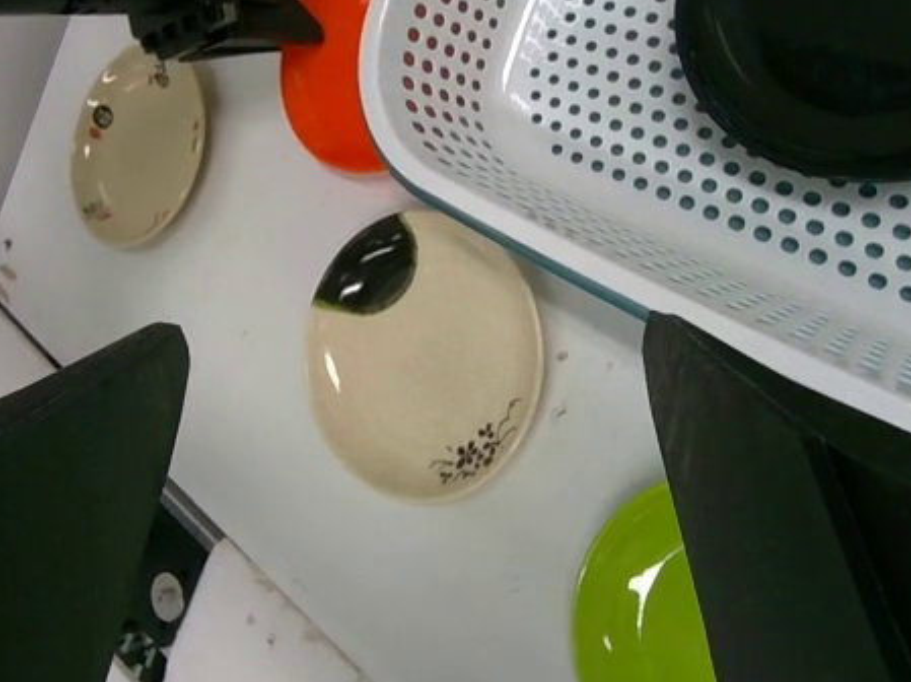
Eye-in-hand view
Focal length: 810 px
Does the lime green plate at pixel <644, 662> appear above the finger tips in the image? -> No.
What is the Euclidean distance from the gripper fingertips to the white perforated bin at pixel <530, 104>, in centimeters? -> Looks like 27.8 centimeters.
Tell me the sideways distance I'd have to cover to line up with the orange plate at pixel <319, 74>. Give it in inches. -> Best guess: 2.7 inches left.
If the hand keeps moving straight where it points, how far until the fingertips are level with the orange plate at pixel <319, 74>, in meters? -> Around 0.311 meters forward.
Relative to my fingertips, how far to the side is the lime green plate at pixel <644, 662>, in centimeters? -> That's 9.1 centimeters right.
